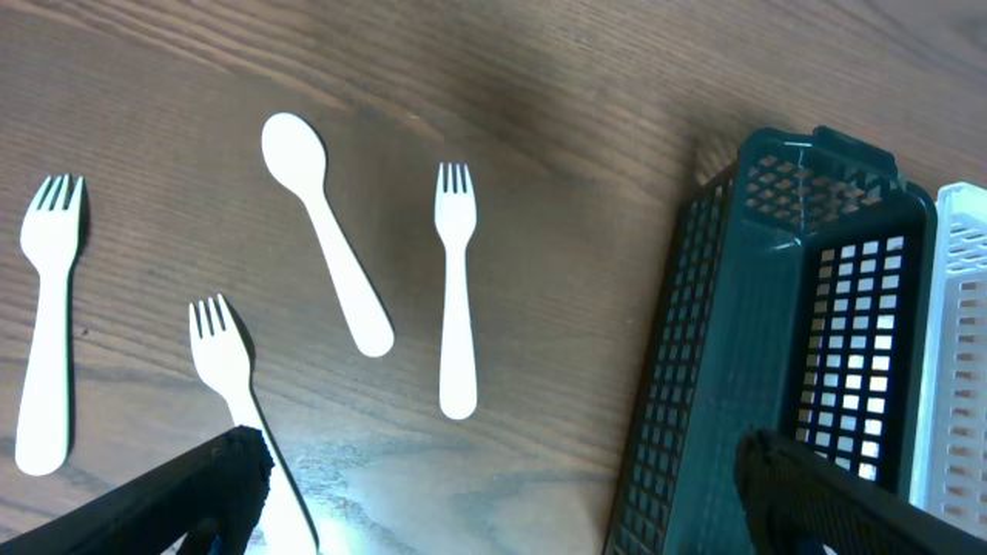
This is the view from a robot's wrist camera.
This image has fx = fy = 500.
(1) Sideways and up-down adjustment to point the claw at the spoon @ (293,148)? Answer in centimeters.
Solution: 12.5 to the left and 0.9 up
(2) Is it the white basket @ (950,441) or the black basket @ (787,347) that's closer to the gripper fingers?
Solution: black basket
(3) What's the remaining forward stroke to the spoon? Answer in centimeters.
Solution: 23.9
